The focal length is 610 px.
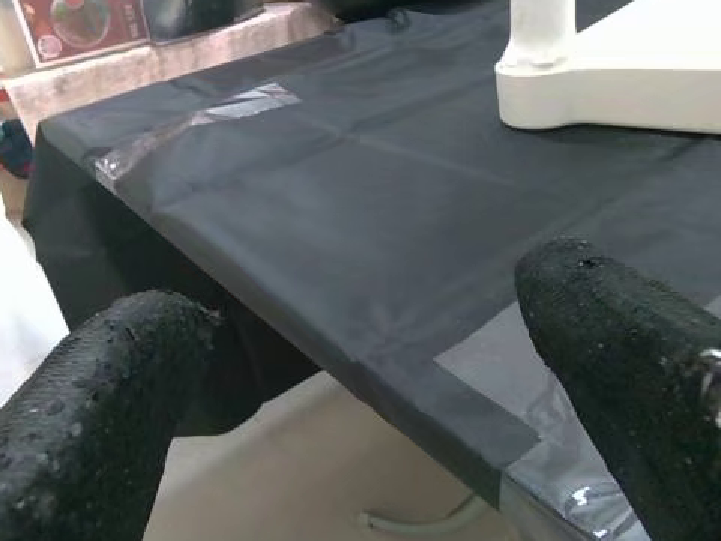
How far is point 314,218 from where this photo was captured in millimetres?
316

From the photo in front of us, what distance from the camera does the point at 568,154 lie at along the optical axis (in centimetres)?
33.6

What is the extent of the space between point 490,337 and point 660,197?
0.411 feet

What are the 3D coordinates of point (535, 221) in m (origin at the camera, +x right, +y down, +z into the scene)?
(0.079, -0.022, 0.277)

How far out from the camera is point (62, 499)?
61mm

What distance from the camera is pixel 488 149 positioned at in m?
0.358

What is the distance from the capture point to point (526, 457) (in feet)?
0.562

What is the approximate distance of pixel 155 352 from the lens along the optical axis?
0.273 feet

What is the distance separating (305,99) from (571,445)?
0.400 meters

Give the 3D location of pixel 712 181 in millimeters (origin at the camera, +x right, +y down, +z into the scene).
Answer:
(164, -42, 287)

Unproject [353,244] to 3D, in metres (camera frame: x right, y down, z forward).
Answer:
(-0.003, -0.012, 0.286)

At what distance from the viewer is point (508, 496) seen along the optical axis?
17.0cm

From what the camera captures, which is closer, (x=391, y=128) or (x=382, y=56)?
(x=391, y=128)

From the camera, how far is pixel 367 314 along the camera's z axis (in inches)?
9.40

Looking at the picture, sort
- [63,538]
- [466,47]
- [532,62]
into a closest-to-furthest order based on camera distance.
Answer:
[63,538]
[532,62]
[466,47]

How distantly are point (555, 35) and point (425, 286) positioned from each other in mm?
209

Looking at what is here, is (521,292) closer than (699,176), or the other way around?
(521,292)

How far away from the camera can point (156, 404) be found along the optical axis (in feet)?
0.271

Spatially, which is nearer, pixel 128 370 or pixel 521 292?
pixel 128 370

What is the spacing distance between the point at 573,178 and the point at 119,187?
0.301m

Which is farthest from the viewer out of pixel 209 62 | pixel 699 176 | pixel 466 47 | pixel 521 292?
pixel 209 62

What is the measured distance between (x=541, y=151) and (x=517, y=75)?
6.0cm

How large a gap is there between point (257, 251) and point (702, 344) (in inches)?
9.70
